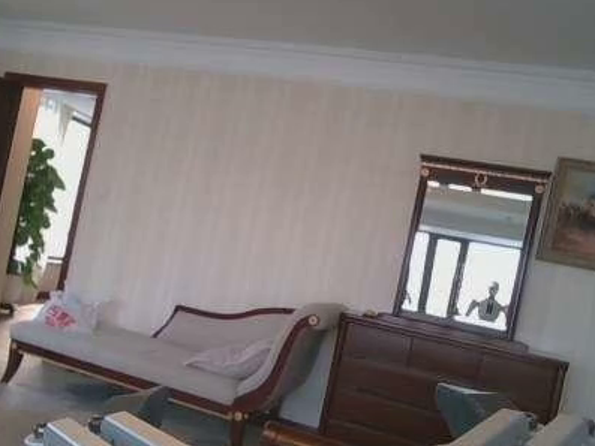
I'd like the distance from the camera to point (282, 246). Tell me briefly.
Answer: The range from the camera to point (282, 246) is 370.6 cm.
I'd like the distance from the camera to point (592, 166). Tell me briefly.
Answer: The range from the camera to point (592, 166) is 334.2 cm.
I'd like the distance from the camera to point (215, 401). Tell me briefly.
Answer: The range from the camera to point (215, 401) is 299.0 cm.
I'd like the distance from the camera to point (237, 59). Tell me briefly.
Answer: The range from the camera to point (237, 59) is 389.8 cm.
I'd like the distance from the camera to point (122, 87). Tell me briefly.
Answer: The range from the camera to point (122, 87) is 408.8 cm.
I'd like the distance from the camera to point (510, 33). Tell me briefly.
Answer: The range from the camera to point (510, 33) is 307.4 cm.
